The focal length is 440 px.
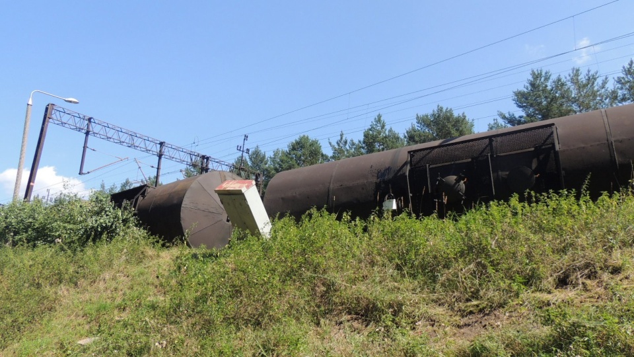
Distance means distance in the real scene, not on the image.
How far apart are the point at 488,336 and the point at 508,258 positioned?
61.8 inches

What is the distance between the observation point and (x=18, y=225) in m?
15.3

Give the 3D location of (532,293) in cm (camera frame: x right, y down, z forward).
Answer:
(238, 127, 480)

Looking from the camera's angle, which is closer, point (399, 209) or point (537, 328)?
point (537, 328)

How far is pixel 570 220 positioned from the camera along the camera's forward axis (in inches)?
232

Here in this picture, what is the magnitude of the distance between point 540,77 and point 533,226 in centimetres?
3080

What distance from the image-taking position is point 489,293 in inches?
198

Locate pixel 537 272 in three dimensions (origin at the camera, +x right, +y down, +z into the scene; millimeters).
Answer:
(2573, 1096, 5070)

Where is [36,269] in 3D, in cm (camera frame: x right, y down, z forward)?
(-633, 205, 983)

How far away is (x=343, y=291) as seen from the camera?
232 inches

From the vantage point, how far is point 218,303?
20.1ft

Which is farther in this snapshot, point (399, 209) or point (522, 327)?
point (399, 209)

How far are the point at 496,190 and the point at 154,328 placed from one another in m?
6.37

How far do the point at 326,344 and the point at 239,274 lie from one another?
218cm

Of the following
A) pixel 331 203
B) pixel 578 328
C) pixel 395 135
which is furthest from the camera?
pixel 395 135

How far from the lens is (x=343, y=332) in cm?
523

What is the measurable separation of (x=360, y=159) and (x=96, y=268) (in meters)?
6.69

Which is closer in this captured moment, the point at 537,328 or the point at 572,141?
the point at 537,328

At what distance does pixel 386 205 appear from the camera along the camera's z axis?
914cm

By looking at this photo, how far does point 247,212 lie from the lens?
9.78m

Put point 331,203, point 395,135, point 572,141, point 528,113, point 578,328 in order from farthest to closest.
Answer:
point 395,135
point 528,113
point 331,203
point 572,141
point 578,328

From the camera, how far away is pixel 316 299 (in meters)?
6.02

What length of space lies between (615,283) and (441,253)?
2074 millimetres
